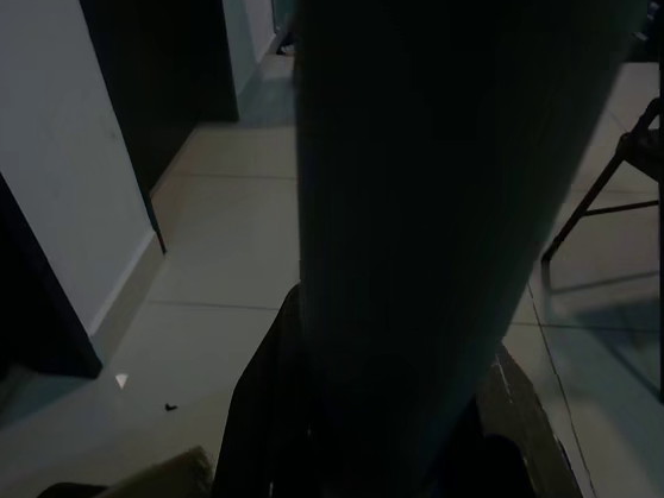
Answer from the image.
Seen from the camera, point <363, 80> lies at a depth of five centimetres.
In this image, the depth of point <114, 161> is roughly ninety-nine centimetres.
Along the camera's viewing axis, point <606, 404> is ninety-one centimetres out.
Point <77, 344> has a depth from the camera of ninety centimetres.
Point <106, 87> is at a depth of ninety-four centimetres.
